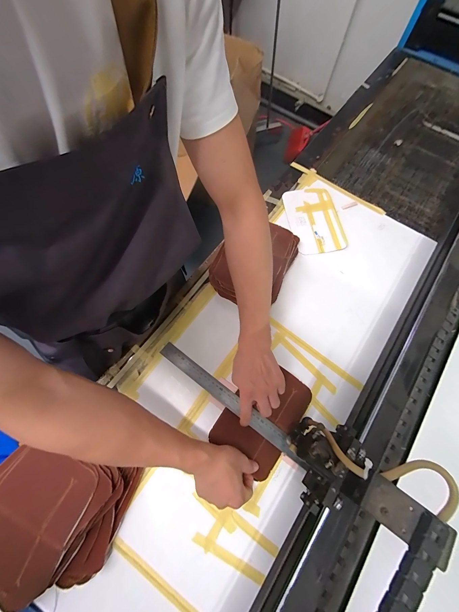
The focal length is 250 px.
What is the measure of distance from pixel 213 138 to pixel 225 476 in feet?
1.489

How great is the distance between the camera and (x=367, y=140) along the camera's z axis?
0.732 meters

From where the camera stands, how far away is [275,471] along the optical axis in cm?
45.6

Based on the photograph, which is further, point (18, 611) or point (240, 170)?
point (18, 611)

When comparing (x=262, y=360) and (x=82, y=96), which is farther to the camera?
(x=262, y=360)

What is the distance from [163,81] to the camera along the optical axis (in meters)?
0.210

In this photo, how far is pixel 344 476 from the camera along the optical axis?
1.013 ft

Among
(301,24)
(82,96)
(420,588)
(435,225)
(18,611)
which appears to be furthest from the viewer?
(301,24)

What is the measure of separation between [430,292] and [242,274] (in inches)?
12.60

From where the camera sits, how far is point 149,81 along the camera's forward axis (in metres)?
0.202

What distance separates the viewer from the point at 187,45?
8.42 inches

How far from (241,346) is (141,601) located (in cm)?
45.3

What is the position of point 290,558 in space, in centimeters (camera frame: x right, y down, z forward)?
(7.4, 30.4, 30.1)

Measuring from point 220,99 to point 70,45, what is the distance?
0.479ft

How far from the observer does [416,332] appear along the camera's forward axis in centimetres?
39.6

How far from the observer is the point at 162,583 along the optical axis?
39.7 centimetres

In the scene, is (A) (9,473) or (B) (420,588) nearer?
(B) (420,588)

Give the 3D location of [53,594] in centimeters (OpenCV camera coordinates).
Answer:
(-26.9, 44.1, 38.3)

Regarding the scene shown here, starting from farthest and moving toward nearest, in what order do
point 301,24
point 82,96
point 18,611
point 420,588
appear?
1. point 301,24
2. point 18,611
3. point 420,588
4. point 82,96

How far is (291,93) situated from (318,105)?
206 mm

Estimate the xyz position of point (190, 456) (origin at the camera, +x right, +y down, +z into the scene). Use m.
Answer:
(-0.054, 0.208, 0.345)

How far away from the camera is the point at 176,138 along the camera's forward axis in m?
0.264

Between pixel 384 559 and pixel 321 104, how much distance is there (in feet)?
6.737
